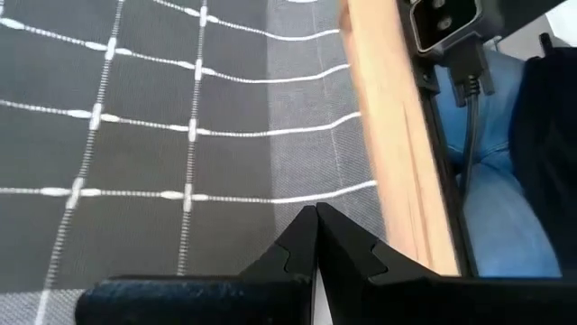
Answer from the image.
- point (485,20) camera depth: 18 cm
- point (422,236) depth estimate: 17 cm
- distance camera to point (471,257): 18 cm
- point (407,223) depth from viewpoint: 17 cm
